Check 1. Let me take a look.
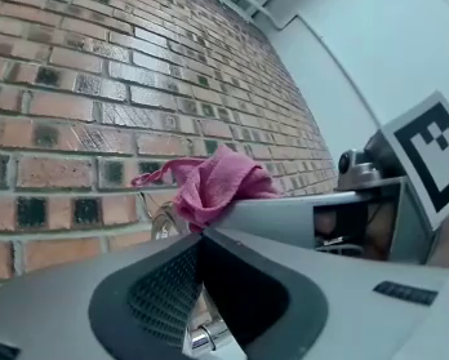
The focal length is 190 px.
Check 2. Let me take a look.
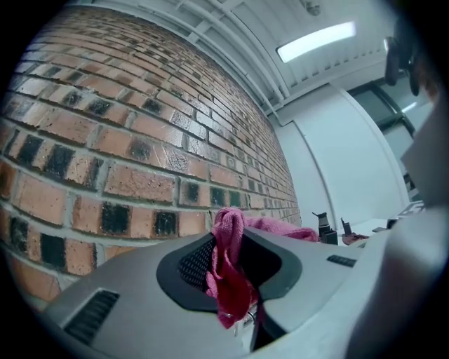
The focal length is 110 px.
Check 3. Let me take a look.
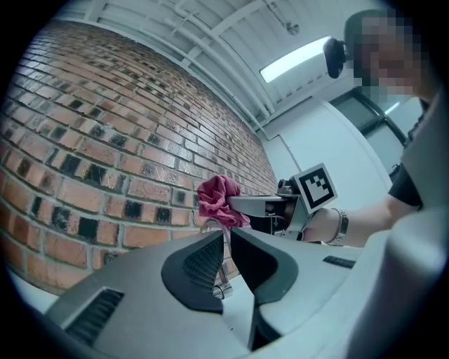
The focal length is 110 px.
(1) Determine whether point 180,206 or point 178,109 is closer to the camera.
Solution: Point 180,206 is nearer.
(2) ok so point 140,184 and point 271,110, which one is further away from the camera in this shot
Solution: The more distant is point 271,110.
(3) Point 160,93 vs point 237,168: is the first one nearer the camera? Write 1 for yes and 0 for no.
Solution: 1
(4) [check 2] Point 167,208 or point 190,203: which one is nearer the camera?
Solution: It looks like point 167,208 is nearer.
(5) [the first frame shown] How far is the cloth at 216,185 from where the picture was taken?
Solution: Looks like 5.5 inches.
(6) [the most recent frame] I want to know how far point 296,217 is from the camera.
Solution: Roughly 5.3 inches.
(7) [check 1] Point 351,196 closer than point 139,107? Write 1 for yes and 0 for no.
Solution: 1
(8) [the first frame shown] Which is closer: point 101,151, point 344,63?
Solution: Going with point 101,151.
